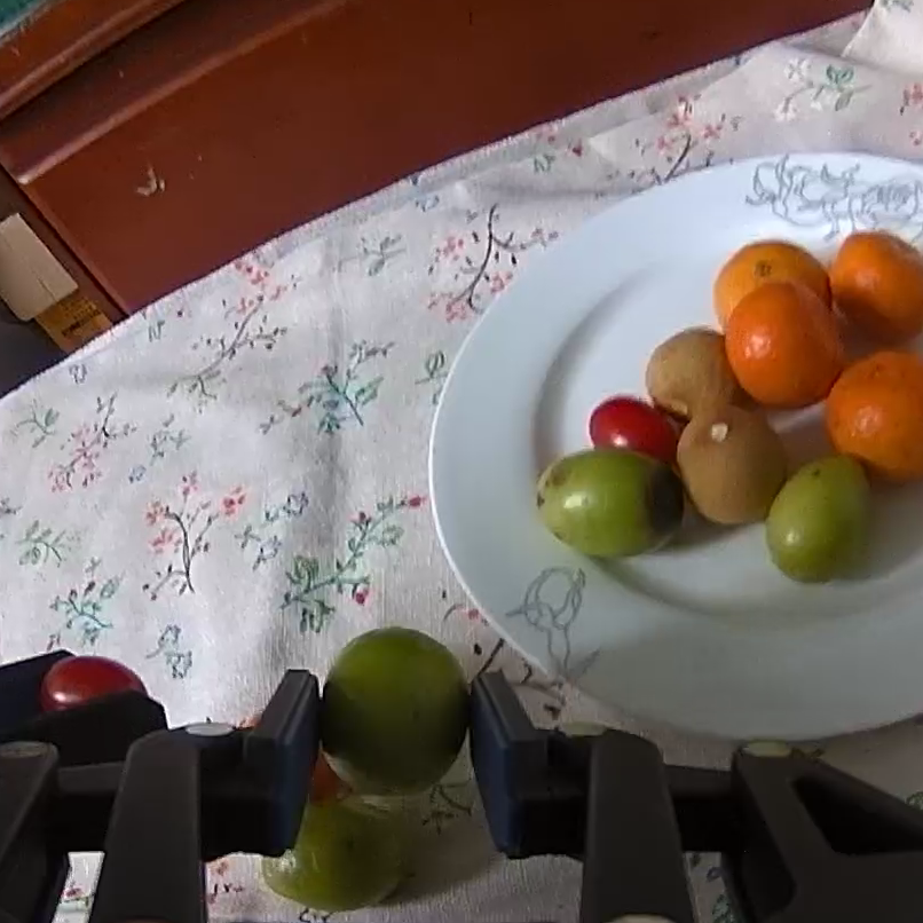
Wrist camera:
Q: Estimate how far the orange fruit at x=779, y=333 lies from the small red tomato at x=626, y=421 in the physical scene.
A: Looks like 47mm.
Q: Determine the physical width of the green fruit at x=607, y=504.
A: My estimate is 36mm.
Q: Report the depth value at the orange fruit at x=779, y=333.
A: That's 188mm.
